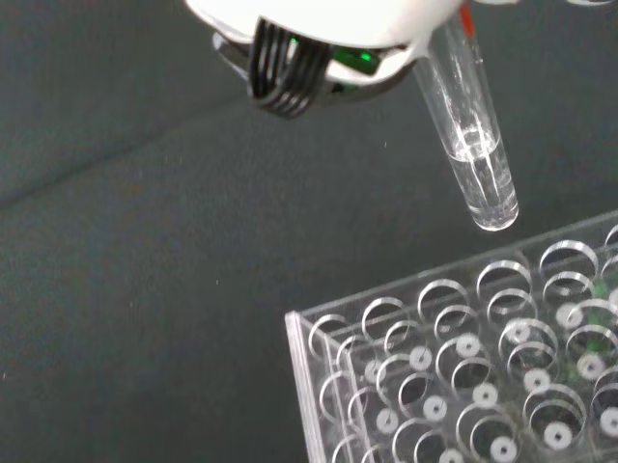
Is point column 232, row 403 in excess of 0.6 meters from the lens? Reply YES or NO.
NO
Depth estimate for the rack at pixel column 463, row 367, please. Use meters.
approx. 0.284 meters
Between point column 543, row 60 and point column 137, row 163, what's closest to the camera?
point column 543, row 60
What is the depth value of point column 271, row 253 (meters)?
approx. 0.352 meters
Depth of point column 98, row 120 from the viewer (meters)?
approx. 0.457 meters
Check whether the distance from the camera to point column 106, row 357 is below 0.3 meters. Reply YES or NO.
NO
Point column 425, row 222 — depth (meters)?
approx. 0.324 meters
